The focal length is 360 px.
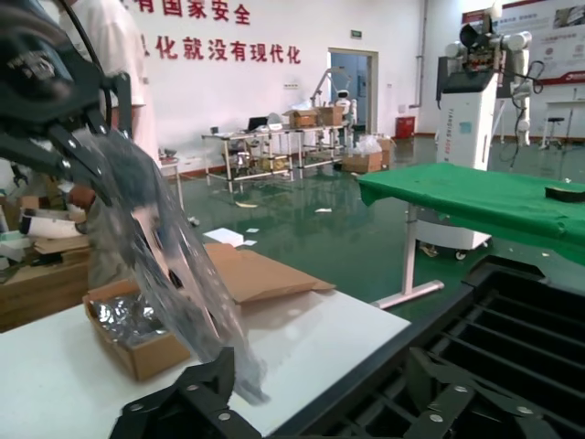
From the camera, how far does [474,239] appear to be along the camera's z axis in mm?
2199

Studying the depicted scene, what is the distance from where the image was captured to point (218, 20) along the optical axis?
4945 millimetres

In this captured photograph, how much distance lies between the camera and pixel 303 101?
6015 mm

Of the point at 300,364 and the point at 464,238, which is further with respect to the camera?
the point at 464,238

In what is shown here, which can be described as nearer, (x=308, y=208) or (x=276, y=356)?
(x=276, y=356)

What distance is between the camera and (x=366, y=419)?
0.28 meters

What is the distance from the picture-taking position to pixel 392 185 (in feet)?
4.91

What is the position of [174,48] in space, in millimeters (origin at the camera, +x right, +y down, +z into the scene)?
(-1584, -2271, 4676)

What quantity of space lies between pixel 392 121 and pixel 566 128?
2.95 m

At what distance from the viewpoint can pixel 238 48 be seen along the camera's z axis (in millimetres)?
5186

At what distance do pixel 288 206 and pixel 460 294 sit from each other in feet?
10.69

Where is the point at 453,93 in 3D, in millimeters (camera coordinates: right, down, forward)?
(997, -801, 2227)

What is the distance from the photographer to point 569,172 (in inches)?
161.77

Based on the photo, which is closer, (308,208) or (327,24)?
(308,208)

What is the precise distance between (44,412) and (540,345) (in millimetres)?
593

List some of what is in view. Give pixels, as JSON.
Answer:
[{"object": "bag", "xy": [174, 266]}]

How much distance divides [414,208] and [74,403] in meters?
1.60

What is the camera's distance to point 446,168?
172.7 cm
